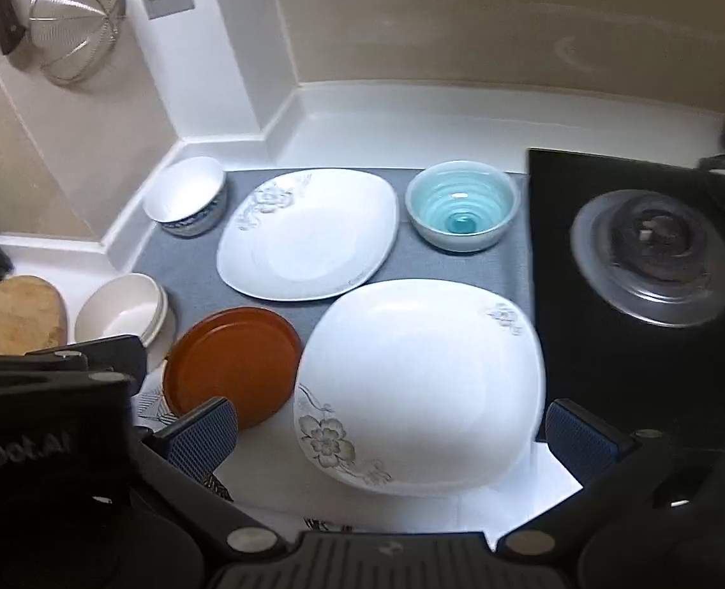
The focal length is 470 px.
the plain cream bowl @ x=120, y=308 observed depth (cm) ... 53.0
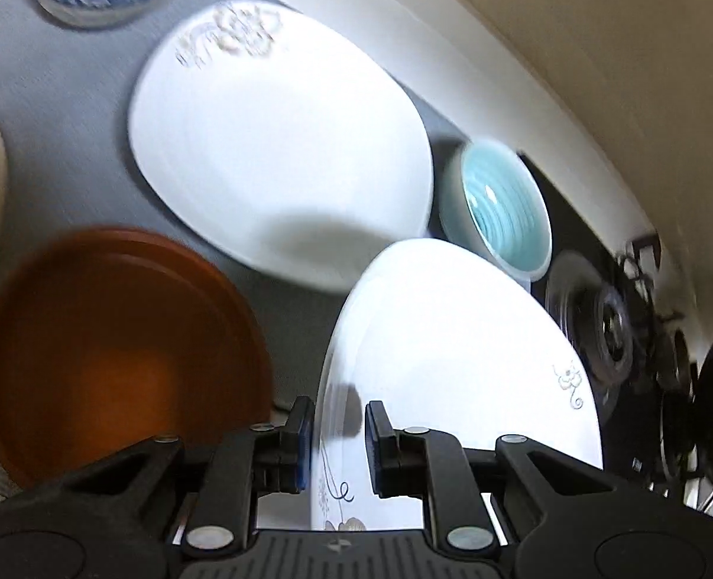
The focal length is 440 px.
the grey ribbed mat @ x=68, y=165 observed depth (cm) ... 19.4
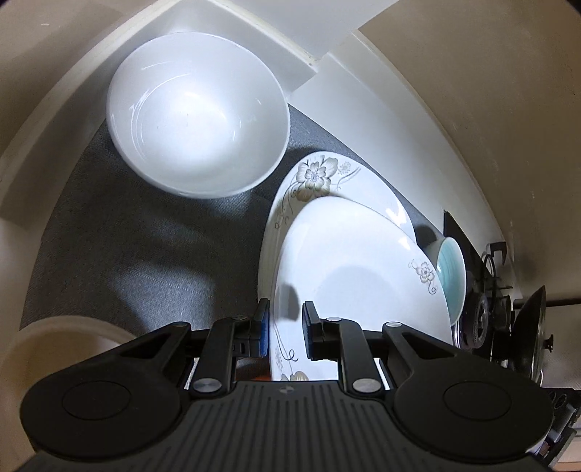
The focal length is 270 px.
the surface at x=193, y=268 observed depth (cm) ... 18.2
